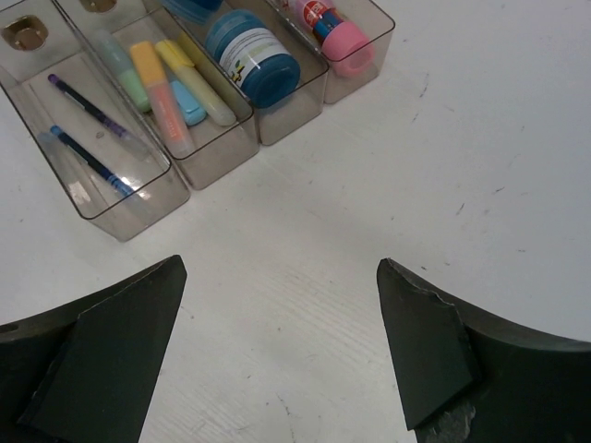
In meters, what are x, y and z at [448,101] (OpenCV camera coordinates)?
(0.158, -0.131, 0.373)

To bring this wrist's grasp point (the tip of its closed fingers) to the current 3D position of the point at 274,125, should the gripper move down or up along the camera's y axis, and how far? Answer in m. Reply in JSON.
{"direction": "up", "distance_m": 0.109}

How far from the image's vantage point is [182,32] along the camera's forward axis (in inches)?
13.29

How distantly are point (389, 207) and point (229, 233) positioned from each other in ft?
0.48

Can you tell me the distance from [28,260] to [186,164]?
0.17 metres

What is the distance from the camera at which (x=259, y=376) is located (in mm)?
285

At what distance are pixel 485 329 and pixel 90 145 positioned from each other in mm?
381

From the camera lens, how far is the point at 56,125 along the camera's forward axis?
1.153 ft

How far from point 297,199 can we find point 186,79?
162 millimetres

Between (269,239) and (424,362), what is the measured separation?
23.4 centimetres

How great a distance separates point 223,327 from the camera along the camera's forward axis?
29.7 centimetres

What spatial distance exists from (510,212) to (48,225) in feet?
1.39

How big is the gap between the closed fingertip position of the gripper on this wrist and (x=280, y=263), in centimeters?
16.7

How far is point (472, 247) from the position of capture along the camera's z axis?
322 mm

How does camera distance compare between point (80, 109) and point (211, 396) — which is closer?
point (211, 396)

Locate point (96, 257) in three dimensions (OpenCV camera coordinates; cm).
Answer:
(-17.5, 2.7, 31.5)

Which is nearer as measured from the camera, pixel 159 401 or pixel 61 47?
pixel 159 401

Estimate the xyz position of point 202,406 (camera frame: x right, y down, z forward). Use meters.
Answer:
(-0.072, 0.139, 0.278)

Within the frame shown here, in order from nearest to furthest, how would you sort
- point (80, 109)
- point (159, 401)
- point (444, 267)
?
point (159, 401) → point (444, 267) → point (80, 109)

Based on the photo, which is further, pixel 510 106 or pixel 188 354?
pixel 510 106

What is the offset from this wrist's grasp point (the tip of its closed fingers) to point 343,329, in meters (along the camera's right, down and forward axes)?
(0.046, 0.068, 0.148)

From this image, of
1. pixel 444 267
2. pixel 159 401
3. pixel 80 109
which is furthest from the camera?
pixel 80 109

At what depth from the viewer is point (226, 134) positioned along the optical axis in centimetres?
29.3

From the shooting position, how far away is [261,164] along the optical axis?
1.140ft

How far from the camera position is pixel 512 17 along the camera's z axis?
0.41 meters

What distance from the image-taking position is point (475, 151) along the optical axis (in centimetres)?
35.4

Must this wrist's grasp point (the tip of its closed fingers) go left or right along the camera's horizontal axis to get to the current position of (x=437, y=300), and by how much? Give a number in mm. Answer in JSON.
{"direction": "right", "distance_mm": 44}
